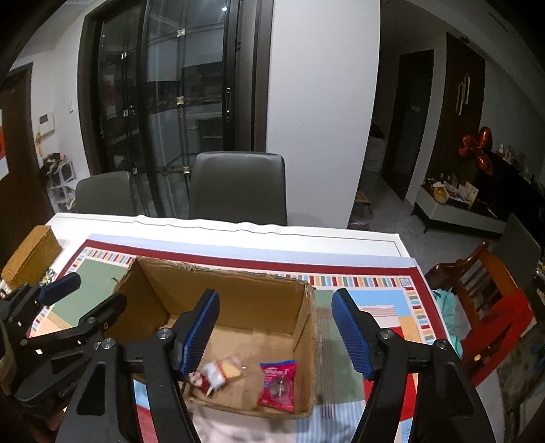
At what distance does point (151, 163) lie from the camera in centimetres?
131.5

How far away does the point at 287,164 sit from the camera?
1.188 metres

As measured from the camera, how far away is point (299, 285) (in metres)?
0.227

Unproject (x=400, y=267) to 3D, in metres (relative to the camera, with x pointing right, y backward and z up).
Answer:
(0.311, -0.454, -0.081)

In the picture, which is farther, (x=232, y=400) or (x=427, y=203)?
(x=427, y=203)

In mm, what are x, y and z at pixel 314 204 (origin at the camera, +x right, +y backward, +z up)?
(253, -1340, 195)

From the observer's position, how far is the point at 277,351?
28.7 cm

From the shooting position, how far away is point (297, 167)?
1.193 meters

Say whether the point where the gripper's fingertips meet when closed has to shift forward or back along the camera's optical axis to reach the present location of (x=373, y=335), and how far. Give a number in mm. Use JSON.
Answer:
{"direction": "back", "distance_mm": 54}

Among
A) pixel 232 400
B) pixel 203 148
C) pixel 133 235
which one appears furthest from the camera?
pixel 203 148

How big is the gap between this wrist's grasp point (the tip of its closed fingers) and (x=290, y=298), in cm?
12.3

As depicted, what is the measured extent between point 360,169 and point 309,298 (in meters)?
1.162

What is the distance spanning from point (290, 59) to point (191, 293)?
114.0cm

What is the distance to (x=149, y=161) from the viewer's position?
4.239 feet

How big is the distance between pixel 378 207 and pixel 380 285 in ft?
6.690

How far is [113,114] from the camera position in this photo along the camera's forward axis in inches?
42.59

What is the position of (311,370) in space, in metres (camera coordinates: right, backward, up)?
(0.030, -0.151, -0.117)

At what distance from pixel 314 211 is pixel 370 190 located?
1557 millimetres

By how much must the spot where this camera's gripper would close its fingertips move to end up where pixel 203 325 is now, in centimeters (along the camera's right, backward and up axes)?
(-3.5, 4.1, -0.6)

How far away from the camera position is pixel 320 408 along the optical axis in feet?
0.721

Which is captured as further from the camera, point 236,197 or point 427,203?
point 427,203

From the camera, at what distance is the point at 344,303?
10.0 centimetres

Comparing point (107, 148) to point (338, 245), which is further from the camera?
point (107, 148)

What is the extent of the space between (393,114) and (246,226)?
3.177m

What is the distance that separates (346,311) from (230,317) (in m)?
0.239

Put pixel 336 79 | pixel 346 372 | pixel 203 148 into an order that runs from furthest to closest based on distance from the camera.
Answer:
1. pixel 203 148
2. pixel 336 79
3. pixel 346 372

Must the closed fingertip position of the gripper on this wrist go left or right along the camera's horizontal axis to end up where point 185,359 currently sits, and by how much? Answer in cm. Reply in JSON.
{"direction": "left", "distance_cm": 3.6}
